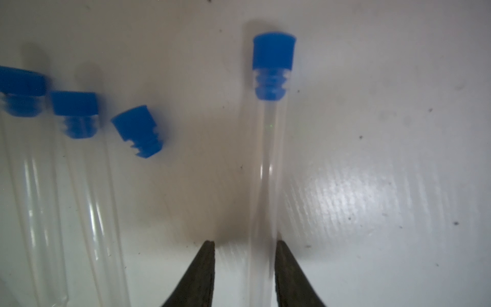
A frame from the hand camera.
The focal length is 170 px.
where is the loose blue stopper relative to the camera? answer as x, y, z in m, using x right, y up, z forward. (-0.049, 0.009, 0.077)
